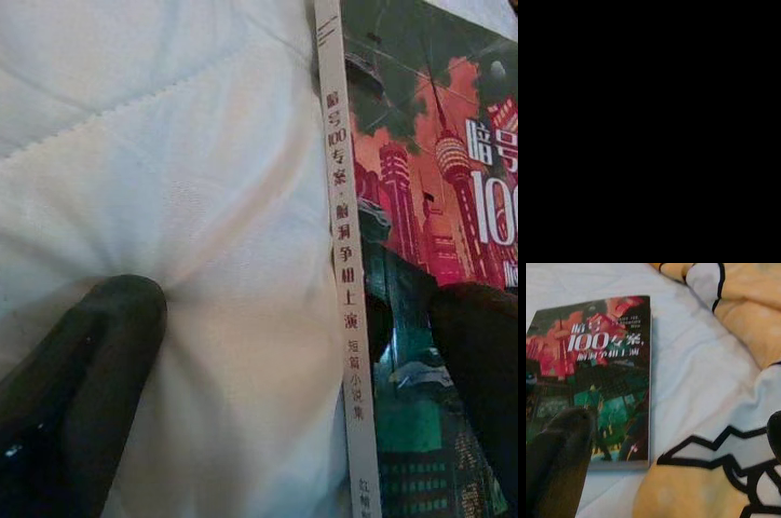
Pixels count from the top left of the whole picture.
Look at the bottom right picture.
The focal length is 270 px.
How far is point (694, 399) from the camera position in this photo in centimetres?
23.0

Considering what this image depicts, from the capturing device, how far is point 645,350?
26.0 centimetres

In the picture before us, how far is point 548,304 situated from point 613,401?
0.22m

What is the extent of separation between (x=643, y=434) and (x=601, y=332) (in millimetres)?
133

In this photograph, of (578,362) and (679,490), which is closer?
(679,490)

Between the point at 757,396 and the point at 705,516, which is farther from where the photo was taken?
the point at 757,396

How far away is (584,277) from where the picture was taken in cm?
42.7

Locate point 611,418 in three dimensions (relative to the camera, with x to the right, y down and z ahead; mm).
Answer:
(-34, 22, 217)

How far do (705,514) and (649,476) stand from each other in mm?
45

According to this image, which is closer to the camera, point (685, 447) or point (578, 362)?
point (685, 447)

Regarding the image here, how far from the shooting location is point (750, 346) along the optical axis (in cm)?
25.8

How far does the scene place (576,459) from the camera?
80 mm

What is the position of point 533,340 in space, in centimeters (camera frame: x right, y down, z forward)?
(-12.8, -5.3, 29.1)

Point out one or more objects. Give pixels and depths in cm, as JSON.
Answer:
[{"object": "yellow blanket", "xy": [763, 318], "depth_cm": 25.4}]

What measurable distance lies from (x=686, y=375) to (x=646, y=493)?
11.8 cm

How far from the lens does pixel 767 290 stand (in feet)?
0.87

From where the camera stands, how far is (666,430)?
0.21 meters

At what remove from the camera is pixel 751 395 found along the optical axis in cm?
19.3
